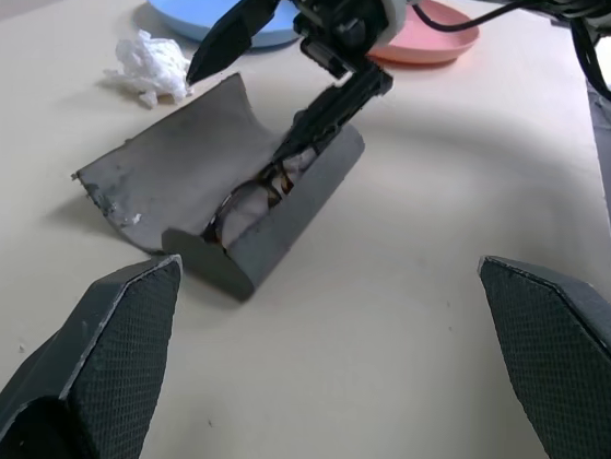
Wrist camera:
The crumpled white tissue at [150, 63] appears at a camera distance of 34 cm.
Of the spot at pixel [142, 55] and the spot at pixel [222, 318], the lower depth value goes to the spot at pixel [222, 318].
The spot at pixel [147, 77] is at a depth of 34 cm.
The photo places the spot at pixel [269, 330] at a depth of 21 cm.
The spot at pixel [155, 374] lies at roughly 8 cm from the camera.
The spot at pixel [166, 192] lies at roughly 27 cm from the camera.
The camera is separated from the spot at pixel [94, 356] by 6 cm.
